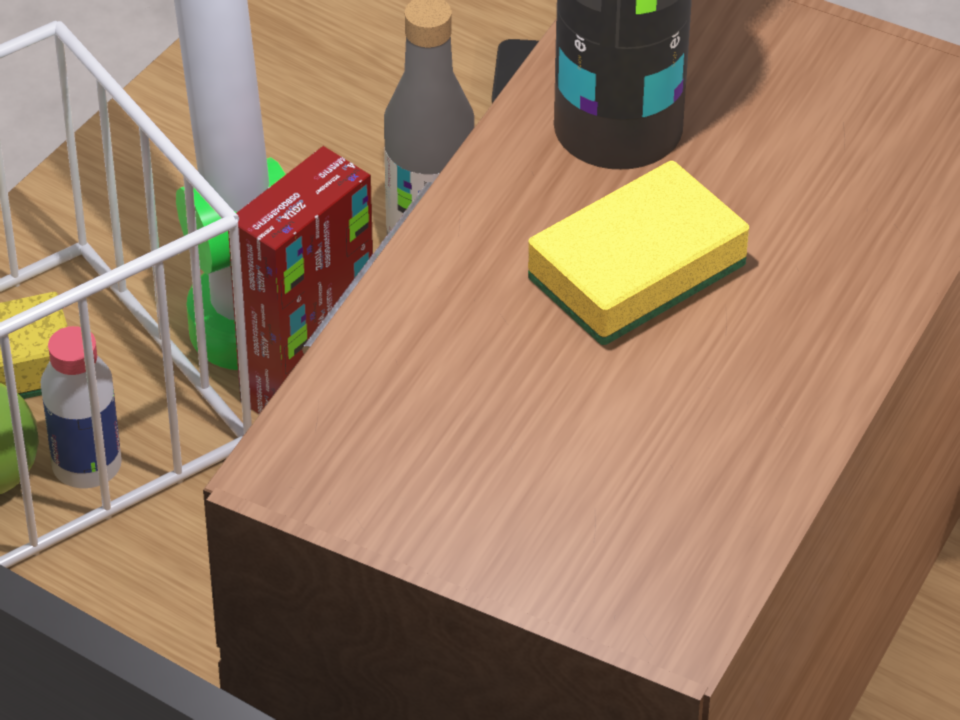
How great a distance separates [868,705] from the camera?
2.09 metres

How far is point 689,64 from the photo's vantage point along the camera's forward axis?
6.644 ft

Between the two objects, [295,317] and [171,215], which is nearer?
[295,317]

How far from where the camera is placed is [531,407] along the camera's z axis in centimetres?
183.9

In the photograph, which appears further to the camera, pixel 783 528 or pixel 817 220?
pixel 817 220

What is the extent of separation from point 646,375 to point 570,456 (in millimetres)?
73

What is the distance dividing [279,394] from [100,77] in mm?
385

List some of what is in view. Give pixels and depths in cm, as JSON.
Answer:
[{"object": "sponge", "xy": [637, 252], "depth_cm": 187.4}, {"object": "box", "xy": [299, 261], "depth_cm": 214.4}]

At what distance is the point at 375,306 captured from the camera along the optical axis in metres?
1.89

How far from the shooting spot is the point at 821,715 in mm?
1997

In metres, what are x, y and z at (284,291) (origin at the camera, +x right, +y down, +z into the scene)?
(-0.124, -0.043, 2.148)

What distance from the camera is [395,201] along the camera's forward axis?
2.27 meters

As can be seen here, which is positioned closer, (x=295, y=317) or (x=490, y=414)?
(x=490, y=414)

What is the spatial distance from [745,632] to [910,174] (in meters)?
0.35

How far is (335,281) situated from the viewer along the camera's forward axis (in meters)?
2.19

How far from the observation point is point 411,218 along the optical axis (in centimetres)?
195.3

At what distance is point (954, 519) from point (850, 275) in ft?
1.07

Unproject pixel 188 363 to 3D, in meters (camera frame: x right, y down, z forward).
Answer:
(-0.195, 0.002, 2.269)
